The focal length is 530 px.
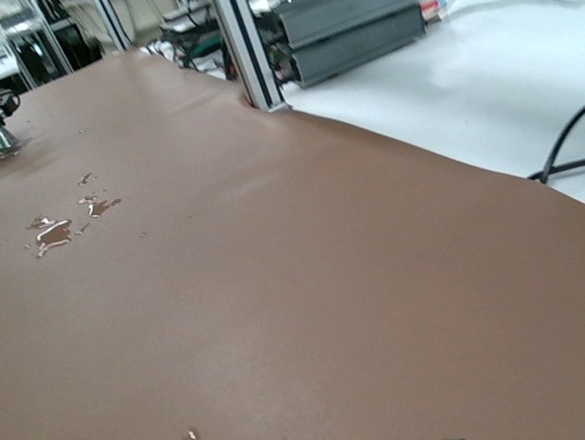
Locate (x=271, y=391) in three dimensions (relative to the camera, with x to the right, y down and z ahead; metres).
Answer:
(-0.014, 0.117, 0.353)

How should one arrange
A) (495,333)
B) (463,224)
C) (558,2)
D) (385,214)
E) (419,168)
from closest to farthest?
(495,333)
(463,224)
(385,214)
(419,168)
(558,2)

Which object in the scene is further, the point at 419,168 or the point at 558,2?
the point at 558,2

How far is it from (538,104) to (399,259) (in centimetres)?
30.4

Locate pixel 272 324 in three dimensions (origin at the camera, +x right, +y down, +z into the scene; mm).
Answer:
(-15, 83, 412)

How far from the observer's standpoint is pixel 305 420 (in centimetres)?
32.4

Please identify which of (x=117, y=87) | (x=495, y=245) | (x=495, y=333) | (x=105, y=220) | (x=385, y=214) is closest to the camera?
(x=495, y=333)

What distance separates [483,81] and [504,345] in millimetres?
472

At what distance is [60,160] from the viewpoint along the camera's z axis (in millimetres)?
994

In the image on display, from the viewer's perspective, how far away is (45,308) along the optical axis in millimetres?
550

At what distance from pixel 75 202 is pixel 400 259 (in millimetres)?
538

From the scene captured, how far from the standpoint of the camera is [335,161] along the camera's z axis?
2.022 feet

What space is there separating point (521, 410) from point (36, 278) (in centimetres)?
54.0

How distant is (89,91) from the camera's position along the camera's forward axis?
1459 mm

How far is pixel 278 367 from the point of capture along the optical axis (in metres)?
0.37

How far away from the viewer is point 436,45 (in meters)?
0.89

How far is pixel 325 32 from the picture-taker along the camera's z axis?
0.88 m

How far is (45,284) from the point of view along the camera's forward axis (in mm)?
595

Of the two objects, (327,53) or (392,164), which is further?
(327,53)

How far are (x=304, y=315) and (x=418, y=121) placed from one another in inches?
13.64

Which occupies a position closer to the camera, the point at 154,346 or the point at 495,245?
the point at 495,245

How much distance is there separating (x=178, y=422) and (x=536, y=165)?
38.7 centimetres

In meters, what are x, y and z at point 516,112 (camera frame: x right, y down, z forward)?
(0.254, -0.122, 0.592)
